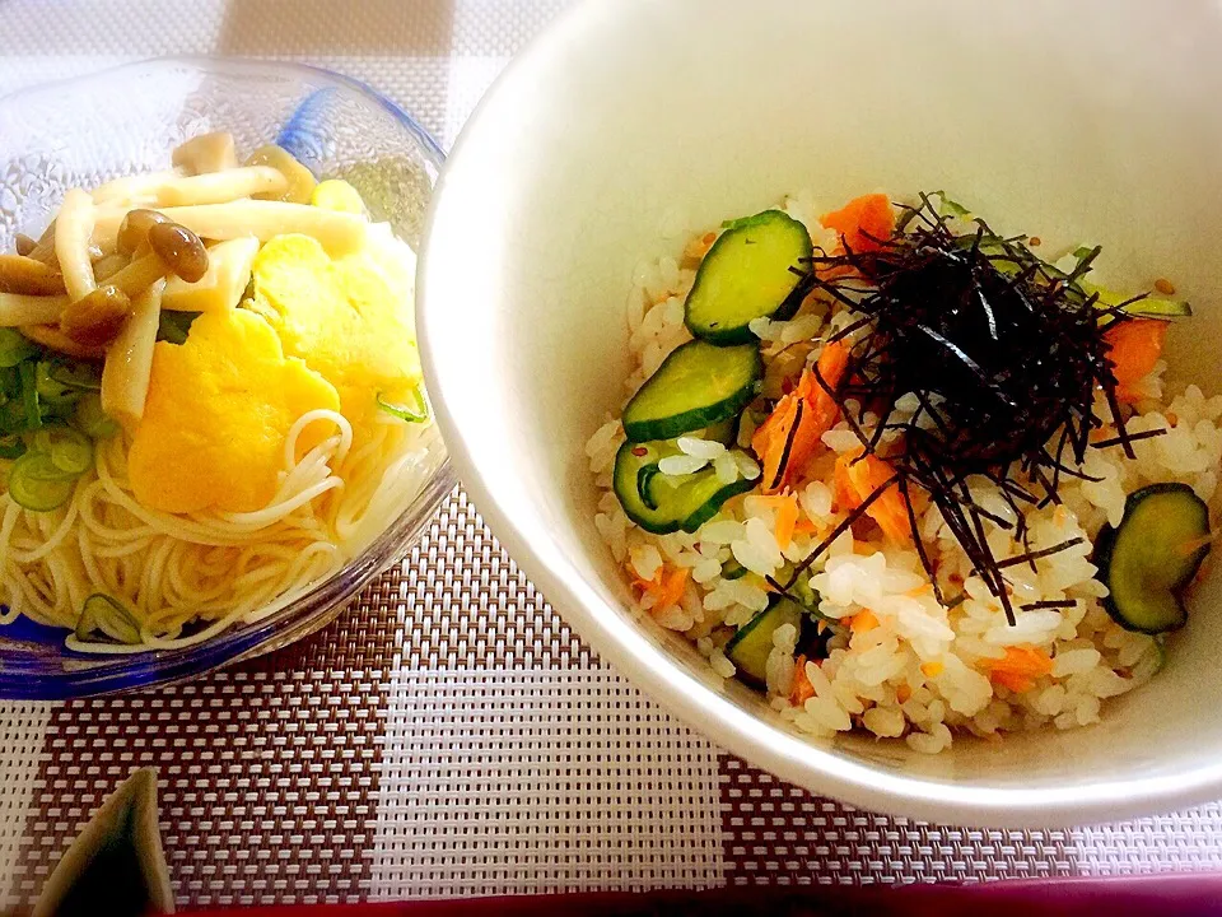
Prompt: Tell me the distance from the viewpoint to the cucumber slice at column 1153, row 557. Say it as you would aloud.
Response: twenty-two centimetres

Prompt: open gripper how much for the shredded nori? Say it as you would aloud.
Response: five centimetres

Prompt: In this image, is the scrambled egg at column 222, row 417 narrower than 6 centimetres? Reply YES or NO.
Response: YES

